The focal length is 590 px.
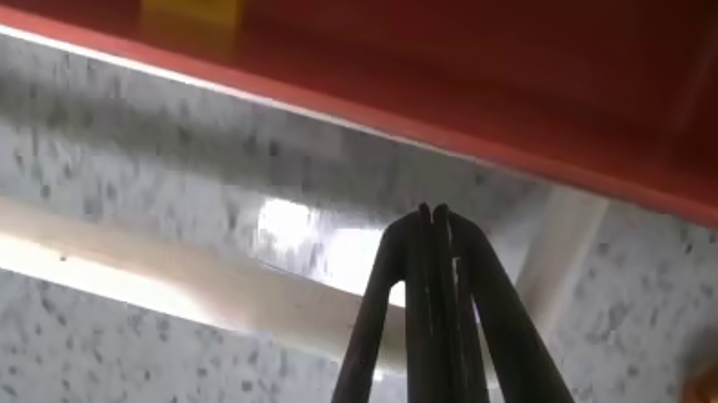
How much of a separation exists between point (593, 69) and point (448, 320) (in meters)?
0.072

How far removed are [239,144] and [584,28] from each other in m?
0.084

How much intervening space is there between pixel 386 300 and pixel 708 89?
3.36 inches

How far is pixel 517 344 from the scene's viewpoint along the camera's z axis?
0.089 meters

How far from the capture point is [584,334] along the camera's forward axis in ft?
0.502

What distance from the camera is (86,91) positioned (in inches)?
5.90

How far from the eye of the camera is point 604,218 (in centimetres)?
14.3

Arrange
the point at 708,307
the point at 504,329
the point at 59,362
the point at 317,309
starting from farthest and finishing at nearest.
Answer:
1. the point at 59,362
2. the point at 708,307
3. the point at 317,309
4. the point at 504,329

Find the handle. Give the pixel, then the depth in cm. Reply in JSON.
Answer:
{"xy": [80, 242], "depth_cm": 12.5}

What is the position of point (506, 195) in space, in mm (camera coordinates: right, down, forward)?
(36, -1, 145)

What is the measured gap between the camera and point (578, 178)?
88 millimetres

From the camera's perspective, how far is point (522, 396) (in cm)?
8.2

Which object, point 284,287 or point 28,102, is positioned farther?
point 28,102

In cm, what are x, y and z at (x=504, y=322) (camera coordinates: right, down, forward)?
(2.4, 2.0, 9.4)

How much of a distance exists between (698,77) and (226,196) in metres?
0.115

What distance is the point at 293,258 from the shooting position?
0.157 metres

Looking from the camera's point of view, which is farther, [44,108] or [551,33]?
[44,108]

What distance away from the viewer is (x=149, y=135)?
15.1cm
